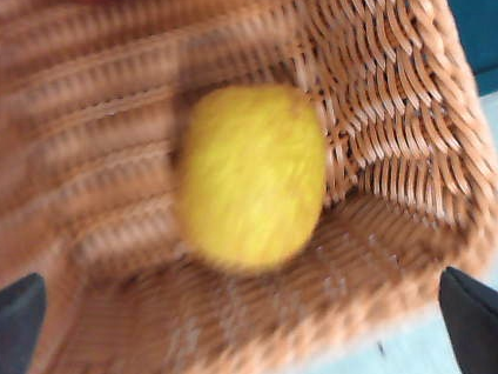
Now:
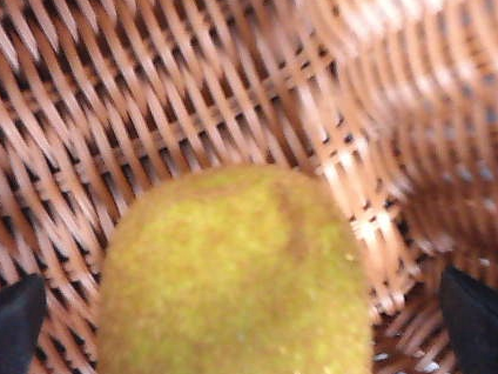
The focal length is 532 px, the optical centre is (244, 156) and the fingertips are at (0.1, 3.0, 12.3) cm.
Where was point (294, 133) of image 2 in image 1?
[289, 83]
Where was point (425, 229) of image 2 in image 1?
[363, 151]
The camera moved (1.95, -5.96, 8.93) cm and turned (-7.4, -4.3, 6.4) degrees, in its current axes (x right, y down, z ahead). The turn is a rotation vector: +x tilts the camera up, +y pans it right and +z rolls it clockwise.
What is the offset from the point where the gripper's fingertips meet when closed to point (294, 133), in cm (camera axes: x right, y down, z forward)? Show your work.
Match in image 1: (289, 83)
Lens distortion: small
With the camera's turn undone = (289, 83) rotated by (7.4, 4.3, -6.4) degrees = (319, 3)
Shift in y = 3 − 133 = -130 px
Pixels from centre = 3 − 156 = -153 px
Depth = (focal length × move down − pixels from centre × move ahead) ÷ shift = (532 × (-5.96) − (-153) × 8.93) ÷ (-130) = (-3170.72 − (-1366.29)) ÷ (-130) = -1804.43 ÷ (-130) = 13.9 cm
Right of the camera = (x − centre x) × depth ÷ focal length = (294 − 244) × 13.9 ÷ 532 = 1.3 cm
Down from the camera = (y − centre y) × depth ÷ focal length = (133 − 156) × 13.9 ÷ 532 = -0.6 cm
Offset = (right, down, depth) − fingertips = (1.3, -0.6, 13.9) − (0.1, 3.0, 12.3) = (1.2, -3.6, 1.6) cm
Between the fingers? no
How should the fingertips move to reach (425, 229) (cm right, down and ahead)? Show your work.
Match in image 1: (363, 151)
Lens distortion: small
With the camera's turn undone = (363, 151) rotated by (7.4, 4.3, -6.4) degrees = (402, 65)
Shift in y = 65 − 229 = -164 px
Pixels from centre = 65 − 156 = -91 px
Depth = (focal length × move down − pixels from centre × move ahead) ÷ shift = (532 × (-5.96) − (-91) × 8.93) ÷ (-164) = (-3170.72 − (-812.63)) ÷ (-164) = -2358.09 ÷ (-164) = 14.4 cm
Right of the camera = (x − centre x) × depth ÷ focal length = (425 − 244) × 14.4 ÷ 532 = 4.9 cm
Down from the camera = (y − centre y) × depth ÷ focal length = (229 − 156) × 14.4 ÷ 532 = 2.0 cm
Offset = (right, down, depth) − fingertips = (4.9, 2.0, 14.4) − (0.1, 3.0, 12.3) = (4.8, -1.0, 2.1) cm
Between the fingers? no
